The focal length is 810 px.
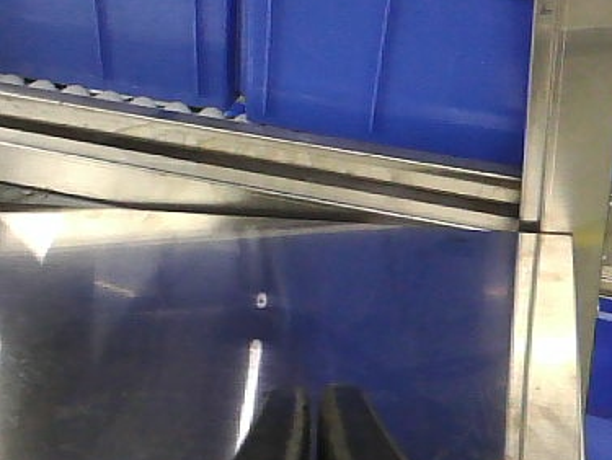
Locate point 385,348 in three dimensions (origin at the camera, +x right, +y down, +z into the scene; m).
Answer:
(0.052, 0.077, 0.518)

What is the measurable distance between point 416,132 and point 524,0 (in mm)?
146

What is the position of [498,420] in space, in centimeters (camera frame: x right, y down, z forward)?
(10.9, 10.8, 45.4)

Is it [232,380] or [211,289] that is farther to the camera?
[211,289]

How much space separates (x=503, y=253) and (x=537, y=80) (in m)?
0.130

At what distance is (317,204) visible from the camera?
682 millimetres

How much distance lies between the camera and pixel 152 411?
477 mm

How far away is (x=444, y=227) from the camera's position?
25.88 inches

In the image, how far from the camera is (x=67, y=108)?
737mm

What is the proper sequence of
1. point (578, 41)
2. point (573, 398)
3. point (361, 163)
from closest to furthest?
1. point (573, 398)
2. point (578, 41)
3. point (361, 163)

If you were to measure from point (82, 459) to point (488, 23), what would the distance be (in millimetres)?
447

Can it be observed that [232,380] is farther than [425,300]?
No

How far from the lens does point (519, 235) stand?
627mm

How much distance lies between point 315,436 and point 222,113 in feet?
2.358

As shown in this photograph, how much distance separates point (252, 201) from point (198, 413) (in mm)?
259

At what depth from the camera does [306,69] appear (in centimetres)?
71.5

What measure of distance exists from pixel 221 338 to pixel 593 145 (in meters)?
0.299

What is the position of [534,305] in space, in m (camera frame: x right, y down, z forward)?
(0.155, 0.052, 0.547)

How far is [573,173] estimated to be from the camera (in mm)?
598

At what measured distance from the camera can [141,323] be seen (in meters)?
0.558

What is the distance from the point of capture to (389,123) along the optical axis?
0.721m

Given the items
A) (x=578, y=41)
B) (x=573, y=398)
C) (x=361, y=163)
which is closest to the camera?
(x=573, y=398)
